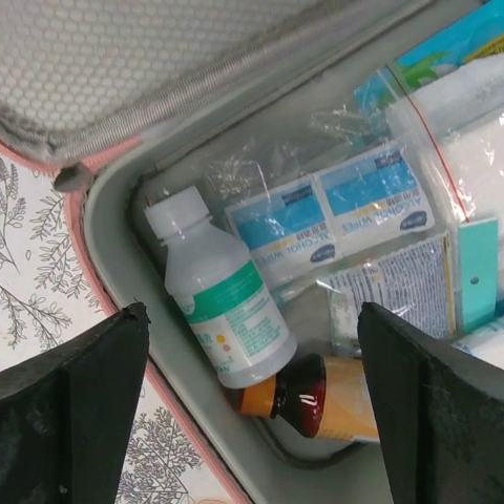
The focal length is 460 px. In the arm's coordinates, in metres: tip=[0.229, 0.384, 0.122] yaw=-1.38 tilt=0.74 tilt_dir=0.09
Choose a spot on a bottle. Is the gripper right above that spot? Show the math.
Bottle: pixel (215, 286)
Spot straight below the gripper: (241, 275)
Gap right in the picture ~ -0.013 m
Gap up in the picture ~ -0.005 m
Picture right, in the arm's axes = (cos(yaw), sin(yaw)) = (cos(-1.38), sin(-1.38)) = (0.190, -0.982)
Picture up, in the arm's axes = (-sin(yaw), cos(yaw)) = (0.982, 0.190)
Move = gap right * picture right + gap up * picture up = -0.013 * (0.190, -0.982) + (-0.005) * (0.982, 0.190) = (-0.007, 0.012) m
New position = tip + move = (0.229, 0.384) + (-0.007, 0.012) = (0.222, 0.396) m
Length of the move = sqrt((-0.007)**2 + 0.012**2) = 0.014 m
Lined up (within 0.02 m)? 0.014 < 0.02, so yes
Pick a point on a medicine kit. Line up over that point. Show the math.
Medicine kit: pixel (432, 147)
Spot straight below the gripper: (241, 275)
Gap right in the picture ~ 0.093 m
Gap up in the picture ~ 0.060 m
Picture right, in the arm's axes = (cos(yaw), sin(yaw)) = (cos(-1.38), sin(-1.38)) = (0.190, -0.982)
Picture up, in the arm's axes = (-sin(yaw), cos(yaw)) = (0.982, 0.190)
Move = gap right * picture right + gap up * picture up = 0.093 * (0.190, -0.982) + 0.060 * (0.982, 0.190) = (0.077, -0.080) m
New position = tip + move = (0.229, 0.384) + (0.077, -0.080) = (0.306, 0.304) m
Length of the move = sqrt(0.077**2 + (-0.080)**2) = 0.111 m
Lined up before moving (within 0.02 m)? 0.111 >= 0.02, so no
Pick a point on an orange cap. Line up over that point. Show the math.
Orange cap: pixel (258, 396)
Spot straight below the gripper: (241, 275)
Gap right in the picture ~ 0.008 m
Gap up in the picture ~ -0.066 m
Picture right, in the arm's axes = (cos(yaw), sin(yaw)) = (cos(-1.38), sin(-1.38)) = (0.190, -0.982)
Picture up, in the arm's axes = (-sin(yaw), cos(yaw)) = (0.982, 0.190)
Move = gap right * picture right + gap up * picture up = 0.008 * (0.190, -0.982) + (-0.066) * (0.982, 0.190) = (-0.063, -0.020) m
New position = tip + move = (0.229, 0.384) + (-0.063, -0.020) = (0.166, 0.364) m
Length of the move = sqrt((-0.063)**2 + (-0.020)**2) = 0.066 m
Lined up before moving (within 0.02 m)? 0.066 >= 0.02, so no
